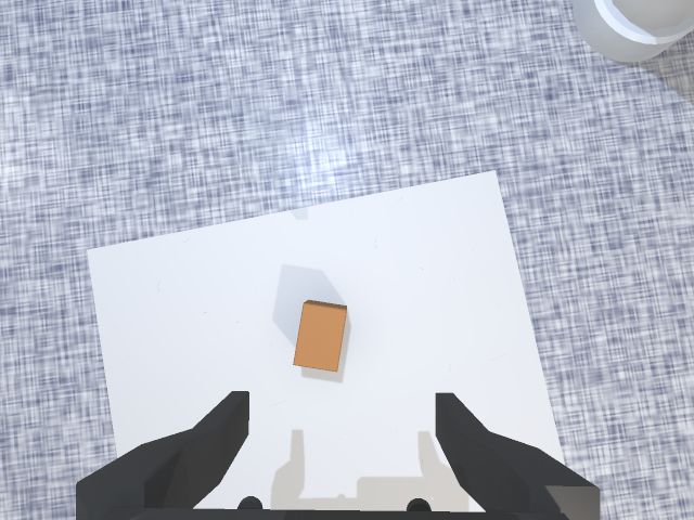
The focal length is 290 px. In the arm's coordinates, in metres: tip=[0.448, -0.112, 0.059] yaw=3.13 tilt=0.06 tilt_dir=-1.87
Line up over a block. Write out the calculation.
Block: pixel (320, 335)
Spot straight below the gripper: (343, 348)
Gap right in the picture ≈ -0.015 m
Gap up in the picture ≈ 0.016 m
Picture right, in the arm's axes = (cos(yaw), sin(yaw)) = (cos(3.13), sin(3.13)) = (-1.000, 0.012)
Picture up, in the arm's axes = (-sin(yaw), cos(yaw)) = (-0.012, -1.000)
Move = gap right * picture right + gap up * picture up = -0.015 * (-1.000, 0.012) + 0.016 * (-0.012, -1.000) = (0.015, -0.016) m
Goal = tip + move = (0.448, -0.112) + (0.015, -0.016) = (0.463, -0.128) m
Distance to move = sqrt(0.015^2 + (-0.016)^2) = 0.022 m
Lined up to begin with (within 0.02 m)? 0.022 >= 0.02, so no
